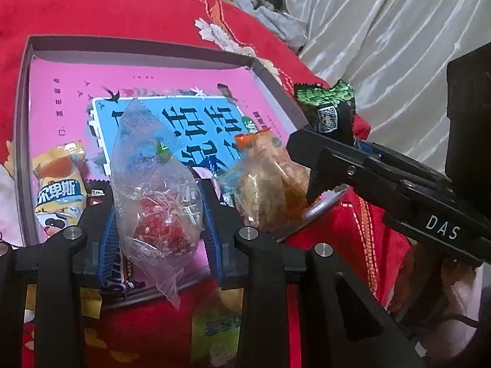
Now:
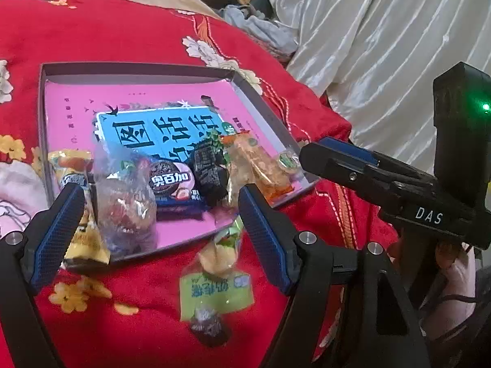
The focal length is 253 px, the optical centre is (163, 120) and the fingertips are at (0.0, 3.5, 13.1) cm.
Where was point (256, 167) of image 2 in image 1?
[285, 175]
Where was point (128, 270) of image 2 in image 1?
[130, 312]
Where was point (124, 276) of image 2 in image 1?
[123, 320]
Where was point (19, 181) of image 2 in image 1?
out of view
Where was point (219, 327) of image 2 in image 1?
out of view
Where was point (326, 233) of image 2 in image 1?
[348, 249]
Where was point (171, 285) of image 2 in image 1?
[181, 325]
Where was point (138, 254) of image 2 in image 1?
[148, 291]
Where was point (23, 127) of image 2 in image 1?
out of view
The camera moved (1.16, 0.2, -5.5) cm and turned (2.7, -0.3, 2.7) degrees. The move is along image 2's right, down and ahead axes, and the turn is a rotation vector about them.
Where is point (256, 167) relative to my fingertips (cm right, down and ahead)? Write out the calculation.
In image 1: (285, 175)
Lens distortion: too large to triangulate
Depth ≈ 25.5 cm
Right of the camera ≈ 10.0 cm
Down from the camera ≈ 5.1 cm
Offset = (right, down, depth) - fingertips = (10.0, 5.1, 25.5) - (0.0, 3.5, 13.1) = (10.0, 1.6, 12.4) cm
Would the fingertips close on that exact spot? no
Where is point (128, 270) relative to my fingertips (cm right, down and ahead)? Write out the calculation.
In image 1: (130, 312)
Lens distortion: too large to triangulate
Depth ≈ 15.6 cm
Right of the camera ≈ -2.5 cm
Down from the camera ≈ 10.7 cm
Offset = (right, down, depth) - fingertips = (-2.5, 10.7, 15.6) - (0.0, 3.5, 13.1) = (-2.5, 7.2, 2.5) cm
Would the fingertips close on that exact spot? no
